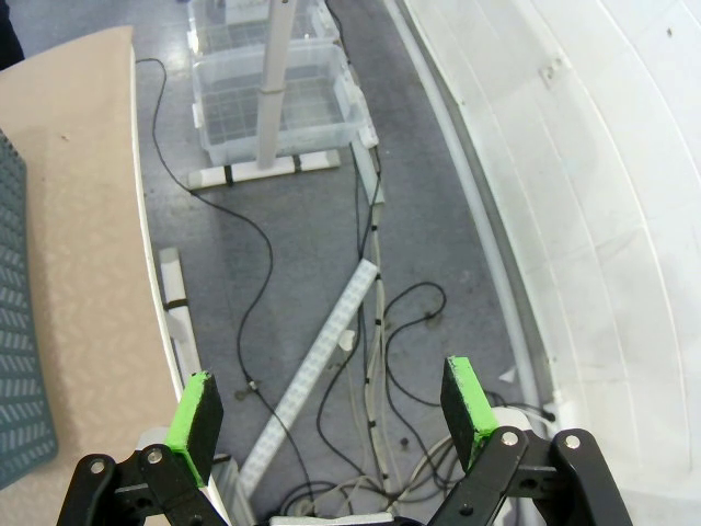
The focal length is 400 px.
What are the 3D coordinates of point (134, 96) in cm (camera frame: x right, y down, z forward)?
(-20.8, -17.0, 31.8)

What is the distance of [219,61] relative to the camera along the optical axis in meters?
1.188

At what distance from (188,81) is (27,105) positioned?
1166 mm

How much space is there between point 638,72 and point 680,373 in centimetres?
74.5

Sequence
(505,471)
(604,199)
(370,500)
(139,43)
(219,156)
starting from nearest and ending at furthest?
(505,471)
(604,199)
(370,500)
(219,156)
(139,43)

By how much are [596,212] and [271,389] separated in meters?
1.054

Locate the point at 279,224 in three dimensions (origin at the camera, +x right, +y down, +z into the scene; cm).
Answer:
(-22.2, -15.8, 123.8)

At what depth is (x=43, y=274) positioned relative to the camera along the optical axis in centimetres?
26.4

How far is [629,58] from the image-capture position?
68.8cm

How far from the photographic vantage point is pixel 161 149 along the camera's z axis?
121.1cm

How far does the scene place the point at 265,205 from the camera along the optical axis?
124.2 centimetres

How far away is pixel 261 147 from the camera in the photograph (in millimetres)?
1115

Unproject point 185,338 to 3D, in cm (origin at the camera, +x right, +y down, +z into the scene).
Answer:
(-48.1, 18.6, 108.9)

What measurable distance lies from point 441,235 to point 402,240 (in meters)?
0.150

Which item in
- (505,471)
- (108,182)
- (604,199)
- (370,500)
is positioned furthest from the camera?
(370,500)

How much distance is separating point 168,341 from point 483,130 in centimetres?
133.6

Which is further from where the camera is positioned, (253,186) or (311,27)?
(311,27)

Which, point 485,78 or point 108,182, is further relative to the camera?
point 485,78

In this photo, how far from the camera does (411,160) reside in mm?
1395

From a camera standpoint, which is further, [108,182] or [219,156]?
[219,156]

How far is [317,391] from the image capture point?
3.761 feet

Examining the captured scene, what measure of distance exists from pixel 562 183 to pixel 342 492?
113.2 centimetres

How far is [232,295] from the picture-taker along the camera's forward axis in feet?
3.806
